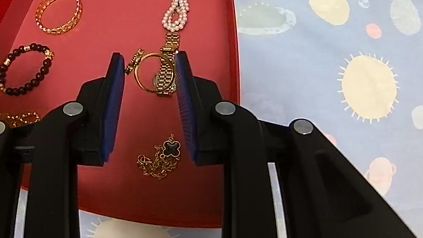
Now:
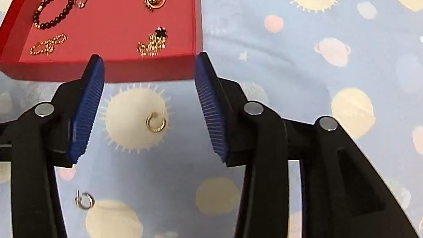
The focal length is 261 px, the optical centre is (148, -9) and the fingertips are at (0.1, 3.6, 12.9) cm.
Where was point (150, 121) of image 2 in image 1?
out of view
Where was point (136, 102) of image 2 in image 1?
out of view
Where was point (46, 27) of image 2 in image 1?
[13, 94]
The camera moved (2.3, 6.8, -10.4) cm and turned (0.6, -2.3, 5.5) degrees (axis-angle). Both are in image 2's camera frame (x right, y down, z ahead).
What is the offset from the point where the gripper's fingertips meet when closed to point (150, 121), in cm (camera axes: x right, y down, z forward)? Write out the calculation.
In image 1: out of view, so can't triangulate
Depth by eye ≈ 21.1 cm
Right of the camera ≈ 0.2 cm
Down from the camera ≈ 11.5 cm
Offset = (right, down, depth) - fingertips = (0.2, 11.5, 21.1) - (0.1, 3.6, 12.9) = (0.1, 7.9, 8.2) cm
Between the fingers? no
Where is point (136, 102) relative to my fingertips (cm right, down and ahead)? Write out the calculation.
In image 1: out of view, so can't triangulate
Depth by eye ≈ 22.7 cm
Right of the camera ≈ -1.1 cm
Down from the camera ≈ 10.3 cm
Offset = (right, down, depth) - fingertips = (-1.1, 10.3, 22.7) - (0.1, 3.6, 12.9) = (-1.2, 6.7, 9.8) cm
Between the fingers? no
